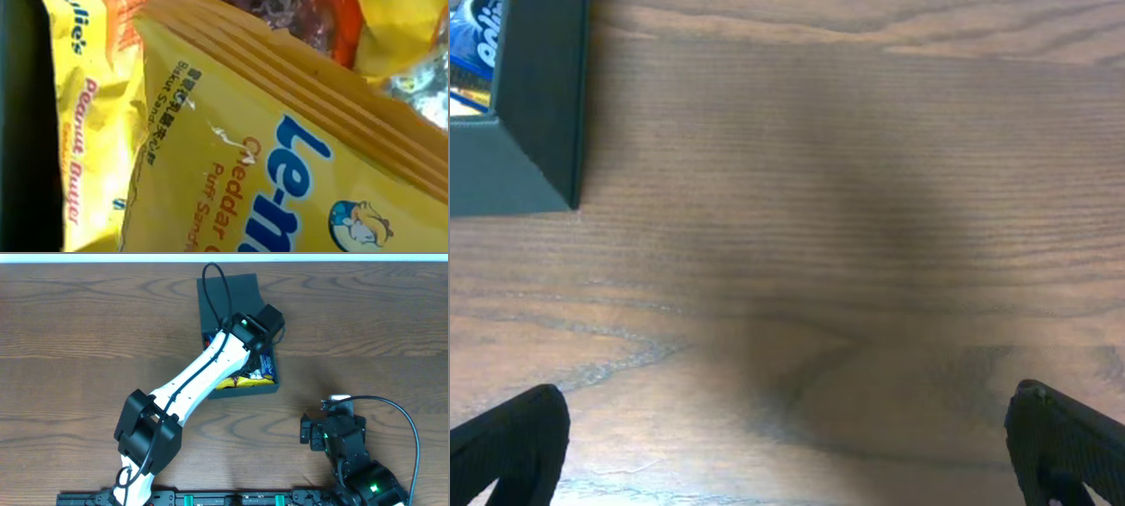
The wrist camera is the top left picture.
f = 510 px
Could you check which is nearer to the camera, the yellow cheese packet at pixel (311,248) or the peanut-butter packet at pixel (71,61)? The yellow cheese packet
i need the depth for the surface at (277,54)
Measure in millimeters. ~71 millimeters
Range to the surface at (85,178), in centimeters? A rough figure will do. ~15 centimeters
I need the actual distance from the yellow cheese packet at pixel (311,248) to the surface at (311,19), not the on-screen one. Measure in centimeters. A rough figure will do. ~11 centimeters
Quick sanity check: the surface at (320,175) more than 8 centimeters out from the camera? No
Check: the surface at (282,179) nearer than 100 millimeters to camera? Yes
